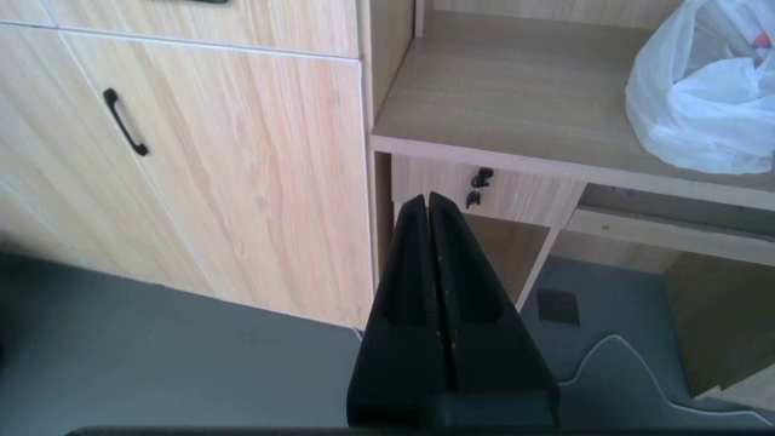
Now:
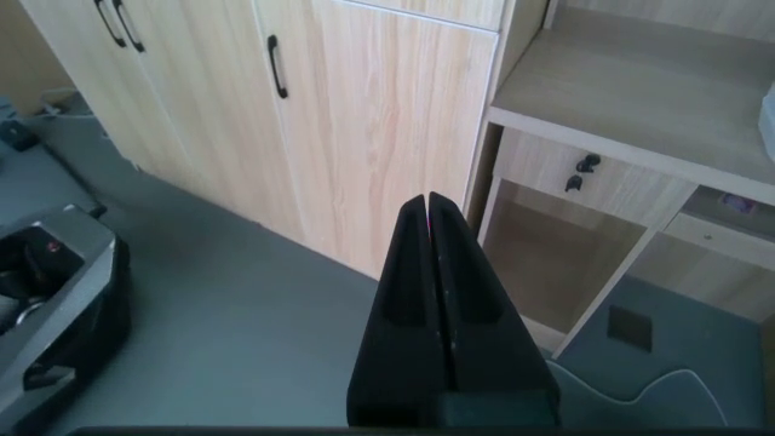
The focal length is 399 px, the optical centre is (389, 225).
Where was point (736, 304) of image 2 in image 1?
[641, 263]
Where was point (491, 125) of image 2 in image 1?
[377, 154]
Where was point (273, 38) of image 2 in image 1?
[110, 92]
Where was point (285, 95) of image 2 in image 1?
[144, 151]
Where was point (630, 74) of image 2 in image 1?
[506, 76]
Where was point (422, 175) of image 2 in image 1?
[319, 212]
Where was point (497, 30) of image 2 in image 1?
[358, 57]
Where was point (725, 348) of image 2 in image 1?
[639, 306]
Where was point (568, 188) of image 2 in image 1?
[468, 204]
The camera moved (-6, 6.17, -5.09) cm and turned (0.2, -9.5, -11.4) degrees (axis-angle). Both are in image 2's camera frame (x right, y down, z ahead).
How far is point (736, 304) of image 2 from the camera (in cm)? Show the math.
In image 1: (641, 263)
Lens distortion: small
Corrected for the turn = (641, 263) rotated by (-0.2, 9.5, 11.4) degrees = (730, 332)
Shift in y = 332 − 304 = 28 px
Pixels from centre = 332 − 225 = 107 px
Depth = (focal length × move down − pixels from centre × move ahead) ÷ shift = (399 × 6.17 − 107 × (-5.09)) ÷ 28 = (2461.83 − (-544.63)) ÷ 28 = 3006.46 ÷ 28 = 107.4 cm
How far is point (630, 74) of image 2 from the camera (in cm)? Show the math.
In image 1: (506, 76)
Lens distortion: small
Corrected for the turn = (506, 76) rotated by (-0.2, 9.5, 11.4) degrees = (612, 102)
Shift in y = 102 − 74 = 28 px
Pixels from centre = 102 − 225 = -123 px
Depth = (focal length × move down − pixels from centre × move ahead) ÷ shift = (399 × 6.17 − (-123) × (-5.09)) ÷ 28 = (2461.83 − 626.07) ÷ 28 = 1835.76 ÷ 28 = 65.6 cm
